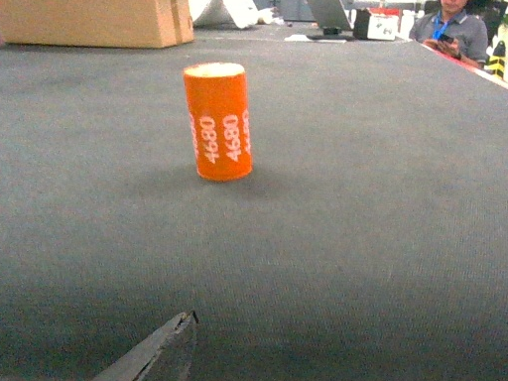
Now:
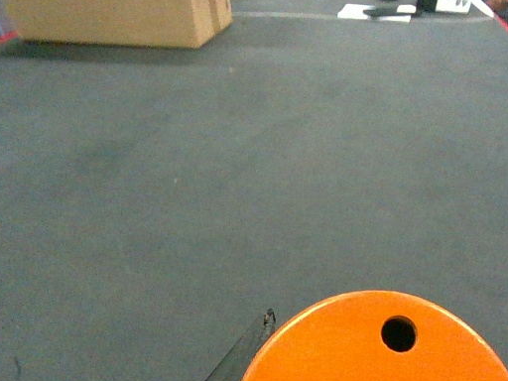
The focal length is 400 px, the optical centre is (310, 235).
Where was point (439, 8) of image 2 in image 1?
[370, 36]
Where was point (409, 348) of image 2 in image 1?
out of view
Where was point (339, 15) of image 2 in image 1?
[286, 39]
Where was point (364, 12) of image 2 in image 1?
[307, 37]
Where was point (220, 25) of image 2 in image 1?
[182, 37]
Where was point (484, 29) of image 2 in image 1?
[405, 45]
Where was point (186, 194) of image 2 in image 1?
[134, 92]
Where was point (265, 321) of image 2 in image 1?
on the gripper
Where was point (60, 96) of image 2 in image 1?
[35, 62]
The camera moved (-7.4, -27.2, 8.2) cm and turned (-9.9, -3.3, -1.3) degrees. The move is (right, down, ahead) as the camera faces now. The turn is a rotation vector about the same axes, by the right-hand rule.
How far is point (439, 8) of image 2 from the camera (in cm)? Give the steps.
Same point in image 1: (370, 36)
Lens distortion: small
Corrected for the turn = (370, 36) rotated by (9.9, 3.3, 1.3) degrees = (408, -60)
Shift in y = -60 - 8 = -68 px
Pixels from centre = -60 - 235 = -295 px
Depth = (focal length · move down - pixels from centre · move ahead) / shift = (400 · (-27.2) - (-295) · 8.2) / (-68) = (-10880 - (-2419)) / (-68) = -8461 / (-68) = 124.4 cm
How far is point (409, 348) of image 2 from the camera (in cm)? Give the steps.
Same point in image 1: out of view, so can't triangulate
Depth by eye ≈ 6.6 cm
